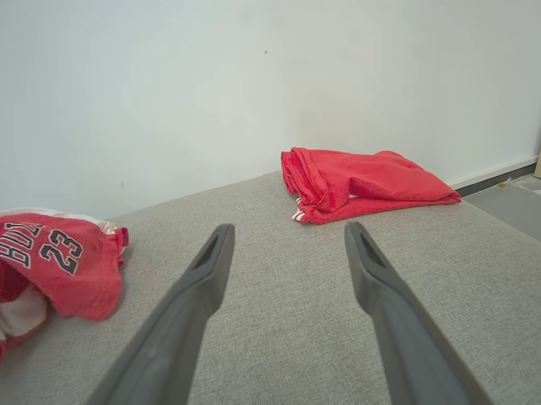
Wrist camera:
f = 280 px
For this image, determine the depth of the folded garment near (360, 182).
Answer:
Along the camera's viewing axis, the folded garment near (360, 182) is 330 mm out.
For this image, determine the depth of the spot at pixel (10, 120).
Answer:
Along the camera's viewing axis, the spot at pixel (10, 120) is 566 mm out.
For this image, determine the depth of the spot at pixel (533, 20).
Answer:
Along the camera's viewing axis, the spot at pixel (533, 20) is 682 mm out.
